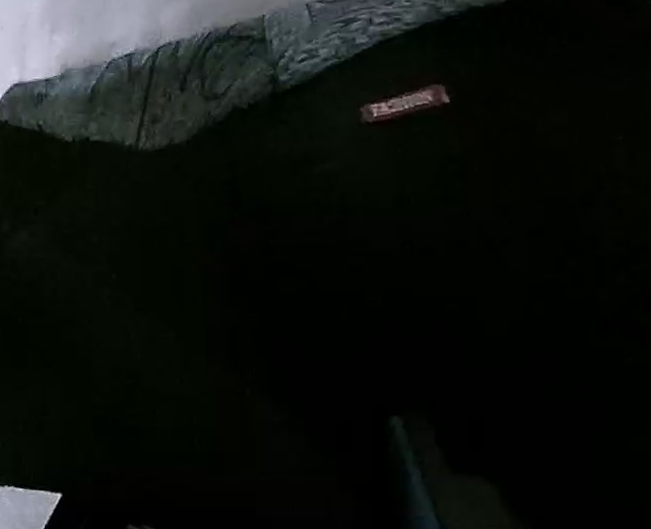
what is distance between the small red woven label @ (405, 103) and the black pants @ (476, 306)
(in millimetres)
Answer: approx 58 millimetres
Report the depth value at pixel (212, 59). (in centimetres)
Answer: 18 centimetres, roughly.
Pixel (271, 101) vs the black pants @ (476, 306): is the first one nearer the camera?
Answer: no
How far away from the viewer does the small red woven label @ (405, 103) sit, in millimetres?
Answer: Estimated at 163 millimetres.
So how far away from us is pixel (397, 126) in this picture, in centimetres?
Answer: It's roughly 16 centimetres from the lens.
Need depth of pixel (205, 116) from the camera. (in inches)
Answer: Close to 7 inches.
